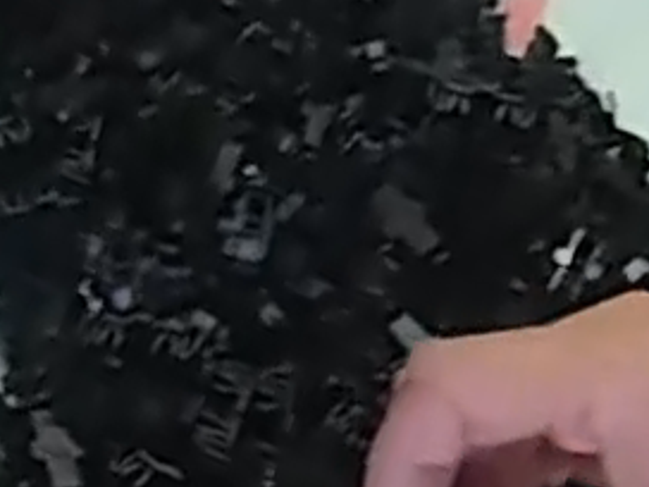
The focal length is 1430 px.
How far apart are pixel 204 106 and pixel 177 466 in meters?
0.122

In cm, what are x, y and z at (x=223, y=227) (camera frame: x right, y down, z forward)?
(-3.1, -0.5, 43.2)

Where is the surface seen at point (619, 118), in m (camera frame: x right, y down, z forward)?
(0.098, -0.042, 0.492)

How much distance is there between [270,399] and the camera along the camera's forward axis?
388 millimetres

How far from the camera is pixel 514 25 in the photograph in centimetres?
52.3

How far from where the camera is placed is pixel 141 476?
38.1 centimetres

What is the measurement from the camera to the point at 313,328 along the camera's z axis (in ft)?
1.346

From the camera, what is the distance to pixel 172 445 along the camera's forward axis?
0.383 meters

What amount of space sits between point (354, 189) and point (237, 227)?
3.7 cm

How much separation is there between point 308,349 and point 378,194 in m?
0.054

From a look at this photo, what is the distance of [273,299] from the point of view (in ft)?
1.357

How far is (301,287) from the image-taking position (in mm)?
416

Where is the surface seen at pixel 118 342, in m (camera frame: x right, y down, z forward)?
(-0.057, 0.027, 0.393)

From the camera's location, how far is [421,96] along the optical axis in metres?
0.455

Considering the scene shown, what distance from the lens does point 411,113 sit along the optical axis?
0.454 metres

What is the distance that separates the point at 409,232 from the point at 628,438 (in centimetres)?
14.7

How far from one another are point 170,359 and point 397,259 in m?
0.079
